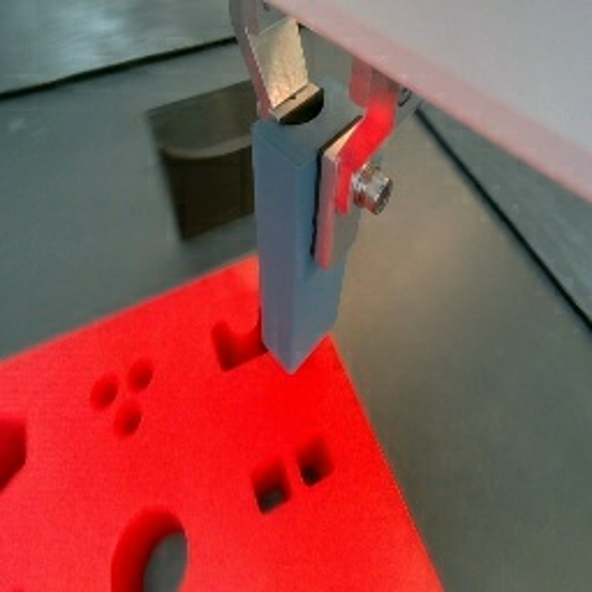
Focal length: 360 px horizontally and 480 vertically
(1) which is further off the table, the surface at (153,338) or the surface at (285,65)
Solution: the surface at (285,65)
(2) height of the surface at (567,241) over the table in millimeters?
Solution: about 20mm
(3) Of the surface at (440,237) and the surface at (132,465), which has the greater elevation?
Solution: the surface at (132,465)
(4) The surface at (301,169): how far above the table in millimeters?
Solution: about 169mm
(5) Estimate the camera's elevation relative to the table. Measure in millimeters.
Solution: about 242mm
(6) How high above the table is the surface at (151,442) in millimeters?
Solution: about 50mm
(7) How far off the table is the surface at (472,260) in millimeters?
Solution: about 0mm
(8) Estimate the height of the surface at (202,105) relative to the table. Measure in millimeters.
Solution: about 32mm
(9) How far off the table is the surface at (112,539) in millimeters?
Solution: about 51mm
